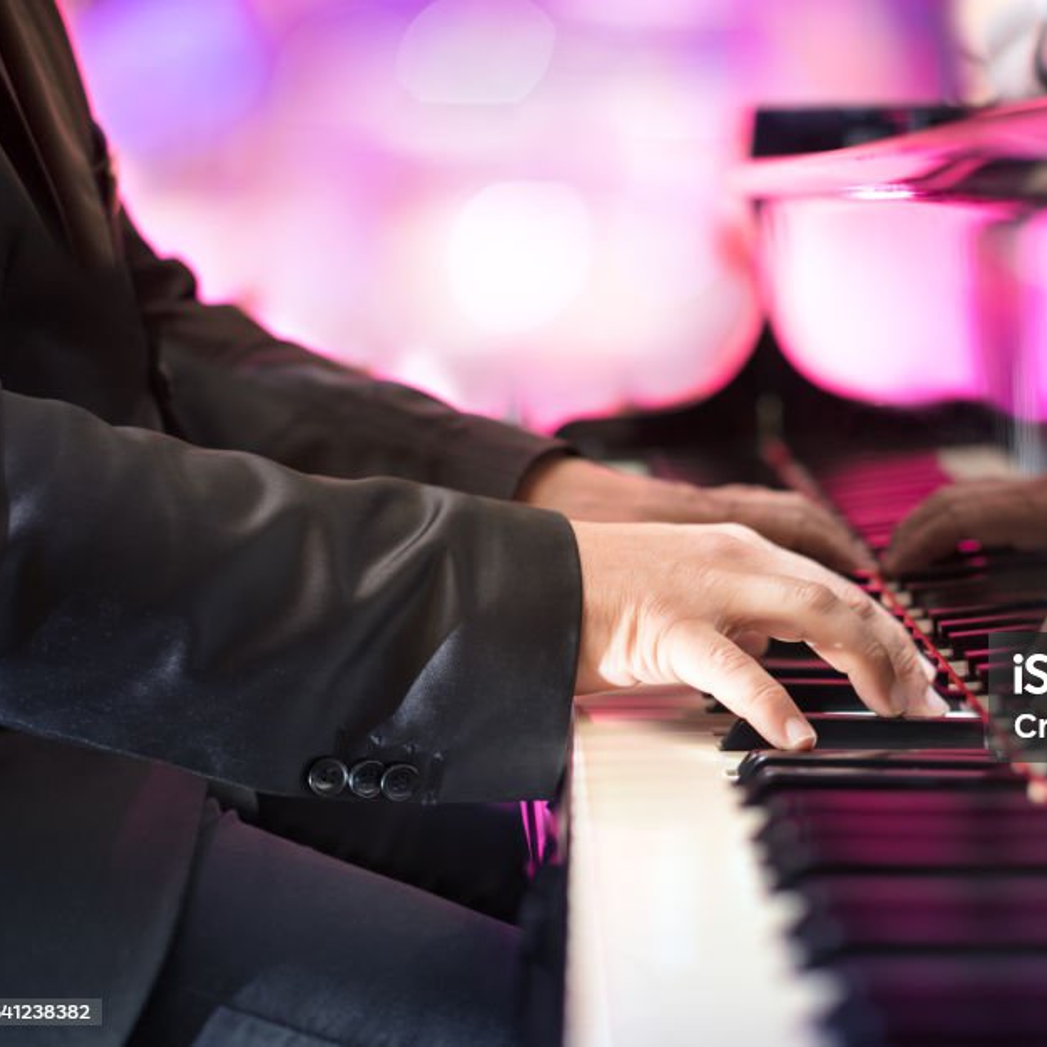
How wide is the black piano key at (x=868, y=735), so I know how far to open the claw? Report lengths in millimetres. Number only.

11

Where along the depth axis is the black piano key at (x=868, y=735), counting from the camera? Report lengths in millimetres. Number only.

798

